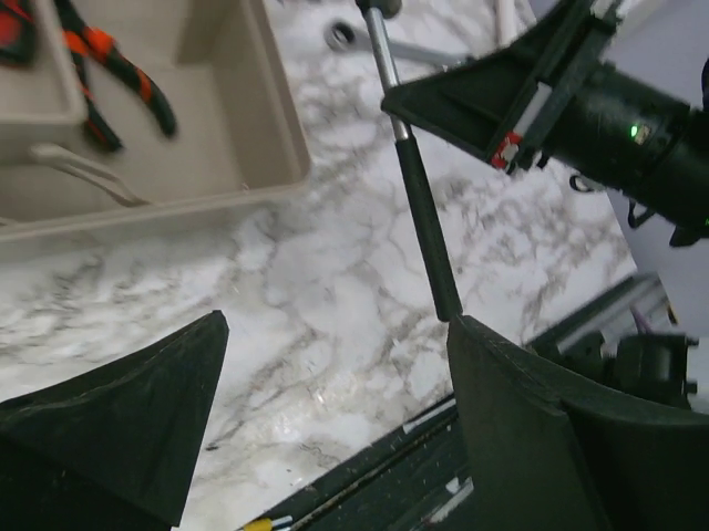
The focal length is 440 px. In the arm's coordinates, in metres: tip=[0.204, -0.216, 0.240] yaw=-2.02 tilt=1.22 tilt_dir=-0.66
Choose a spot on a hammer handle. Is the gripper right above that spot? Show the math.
Hammer handle: at (427, 232)
Where the gripper would land: (204, 366)
Offset right in the picture ≈ 0.105 m
Offset up in the picture ≈ 0.082 m
Picture right, in the arm's axes = (cos(yaw), sin(yaw)) = (cos(-2.02), sin(-2.02)) = (-0.434, -0.901)
Picture up, in the arm's axes = (-sin(yaw), cos(yaw)) = (0.901, -0.434)
Move = offset right · picture right + offset up · picture up = 0.105 · (-0.434, -0.901) + 0.082 · (0.901, -0.434) = (0.028, -0.130) m
Goal = tip + move = (0.204, -0.216) + (0.028, -0.130) = (0.232, -0.346) m
Distance to move = √(0.028² + (-0.130)²) = 0.133 m
Lined up (within 0.02 m)? 0.133 ≥ 0.02, so no
